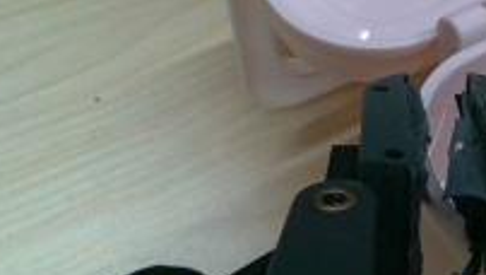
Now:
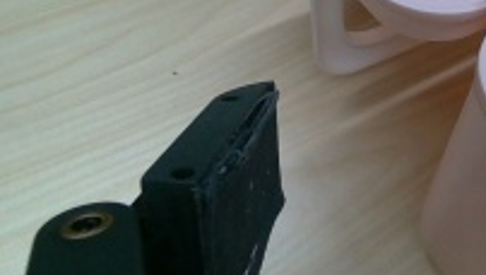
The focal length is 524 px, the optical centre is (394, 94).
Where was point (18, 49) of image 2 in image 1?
out of view
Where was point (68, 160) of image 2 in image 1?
out of view
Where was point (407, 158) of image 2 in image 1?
hidden
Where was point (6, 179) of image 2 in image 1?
out of view
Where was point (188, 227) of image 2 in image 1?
on the gripper
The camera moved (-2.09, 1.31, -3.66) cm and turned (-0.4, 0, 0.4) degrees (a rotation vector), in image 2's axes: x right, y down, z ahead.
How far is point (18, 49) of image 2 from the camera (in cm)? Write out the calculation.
Same point in image 1: out of view, so can't triangulate
Depth by eye ≈ 27.1 cm
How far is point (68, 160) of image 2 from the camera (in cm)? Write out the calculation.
Same point in image 1: out of view, so can't triangulate
Depth by eye ≈ 24.2 cm
